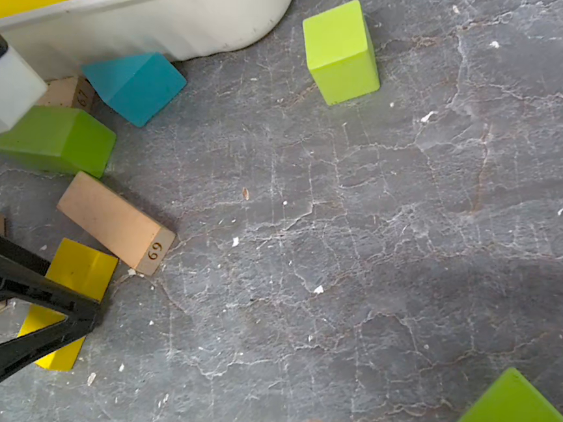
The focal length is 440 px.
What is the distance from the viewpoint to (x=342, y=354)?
190 mm

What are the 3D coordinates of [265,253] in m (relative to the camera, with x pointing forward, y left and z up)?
(0.223, 0.007, -0.020)

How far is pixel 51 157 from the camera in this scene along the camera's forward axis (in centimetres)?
27.1

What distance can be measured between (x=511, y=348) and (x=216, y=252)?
147mm

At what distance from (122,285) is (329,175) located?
0.128 metres

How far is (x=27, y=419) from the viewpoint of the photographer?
24.8 centimetres

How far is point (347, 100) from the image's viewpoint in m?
0.233

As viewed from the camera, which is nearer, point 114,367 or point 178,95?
point 114,367

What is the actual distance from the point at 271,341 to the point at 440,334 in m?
0.078

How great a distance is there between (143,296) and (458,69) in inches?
7.80

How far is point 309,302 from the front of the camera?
0.671 ft

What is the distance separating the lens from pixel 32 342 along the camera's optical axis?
0.216 m

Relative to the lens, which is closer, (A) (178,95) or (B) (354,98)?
(B) (354,98)

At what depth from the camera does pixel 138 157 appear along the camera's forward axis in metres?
0.281

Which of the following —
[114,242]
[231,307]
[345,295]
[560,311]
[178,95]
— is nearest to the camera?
[560,311]

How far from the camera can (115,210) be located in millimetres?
253

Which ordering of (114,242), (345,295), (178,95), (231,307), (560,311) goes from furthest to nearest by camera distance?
(178,95) → (114,242) → (231,307) → (345,295) → (560,311)

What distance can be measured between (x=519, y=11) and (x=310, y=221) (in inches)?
5.65

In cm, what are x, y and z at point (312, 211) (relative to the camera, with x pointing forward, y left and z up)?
(22.0, -1.7, 0.0)

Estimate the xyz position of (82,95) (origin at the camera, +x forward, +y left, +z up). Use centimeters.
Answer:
(30.8, 12.9, 7.0)

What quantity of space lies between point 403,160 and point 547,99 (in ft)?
0.229

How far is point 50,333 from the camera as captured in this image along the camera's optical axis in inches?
8.76
